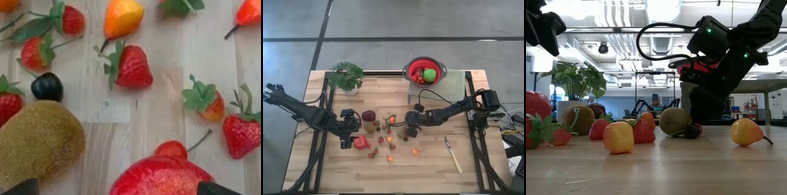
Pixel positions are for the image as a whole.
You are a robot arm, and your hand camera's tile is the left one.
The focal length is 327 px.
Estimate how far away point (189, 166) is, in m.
0.190
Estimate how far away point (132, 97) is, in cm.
26.6
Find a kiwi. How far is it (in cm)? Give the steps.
Position in the image: (34, 143)
Edge pixels: (9, 119), (58, 175)
Size in the image = sqrt((58 - 9)^2 + (175 - 119)^2) = 74 px
Physical size ≈ 5.0 cm
Distance from the camera = focal length * physical size / size in the image = 327 * 5.0 / 74 = 22.1 cm
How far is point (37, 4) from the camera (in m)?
0.287
